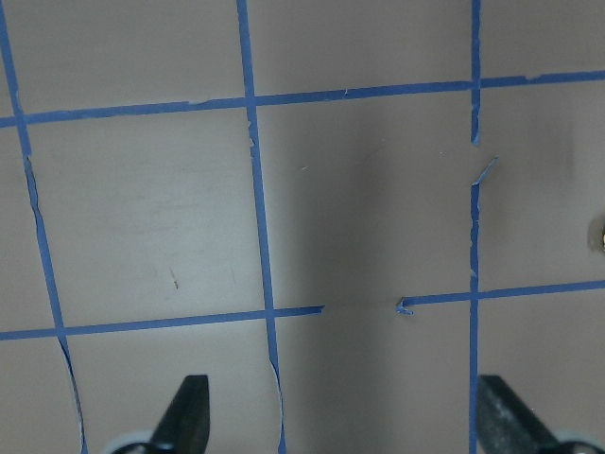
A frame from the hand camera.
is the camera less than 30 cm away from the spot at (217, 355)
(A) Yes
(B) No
B
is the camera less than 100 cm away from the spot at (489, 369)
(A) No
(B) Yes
B
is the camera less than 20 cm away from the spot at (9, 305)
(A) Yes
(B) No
B
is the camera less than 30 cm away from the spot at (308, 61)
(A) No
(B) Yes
A
